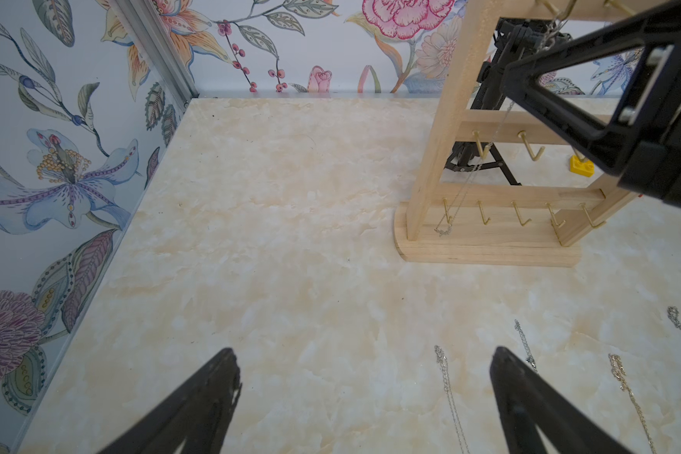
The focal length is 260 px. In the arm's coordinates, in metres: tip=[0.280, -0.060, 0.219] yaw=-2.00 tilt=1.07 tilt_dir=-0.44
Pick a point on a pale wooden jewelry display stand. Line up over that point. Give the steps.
Pale wooden jewelry display stand: at (498, 240)
Going straight down, the gripper lands at: (359, 391)
Gap right in the image ≈ 0.187 m
Gap up in the image ≈ 0.161 m
Image right, in the arm's axes = (cos(yaw), sin(yaw)) = (cos(-2.00), sin(-2.00)) = (-0.416, -0.909)
Image up, in the arm's axes = (-sin(yaw), cos(yaw)) = (0.909, -0.416)
Move = gap right × image right + gap up × image up = 0.187 × (-0.416, -0.909) + 0.161 × (0.909, -0.416) = (0.069, -0.237) m
Target = tip + move = (0.280, -0.060) + (0.069, -0.237) = (0.349, -0.297) m
Distance to move = √(0.069² + (-0.237)²) = 0.247 m
Lined up to begin with (within 0.02 m)? 0.247 ≥ 0.02, so no
